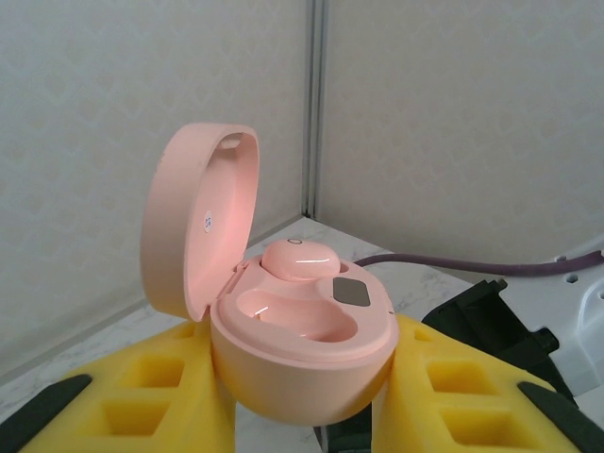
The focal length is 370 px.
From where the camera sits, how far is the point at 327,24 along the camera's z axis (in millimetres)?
788

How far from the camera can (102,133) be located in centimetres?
52.4

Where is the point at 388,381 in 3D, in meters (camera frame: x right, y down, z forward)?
(0.016, 0.029, 0.068)

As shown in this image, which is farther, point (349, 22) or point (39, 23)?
point (349, 22)

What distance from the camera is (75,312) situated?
0.59 metres

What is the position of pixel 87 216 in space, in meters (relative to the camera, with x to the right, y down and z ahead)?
(-0.319, -0.014, 0.548)

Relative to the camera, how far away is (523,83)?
2.010 feet

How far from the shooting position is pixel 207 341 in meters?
0.07

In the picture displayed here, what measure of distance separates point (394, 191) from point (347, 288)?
0.78 metres

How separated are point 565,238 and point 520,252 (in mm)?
79

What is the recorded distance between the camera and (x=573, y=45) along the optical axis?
557mm

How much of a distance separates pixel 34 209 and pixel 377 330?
1.839 ft

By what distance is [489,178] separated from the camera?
2.300 feet

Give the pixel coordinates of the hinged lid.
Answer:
(198,226)

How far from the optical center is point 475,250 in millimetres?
769

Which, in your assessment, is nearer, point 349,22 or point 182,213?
point 182,213

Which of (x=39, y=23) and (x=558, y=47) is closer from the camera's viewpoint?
(x=39, y=23)

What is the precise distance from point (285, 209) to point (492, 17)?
22.96 inches
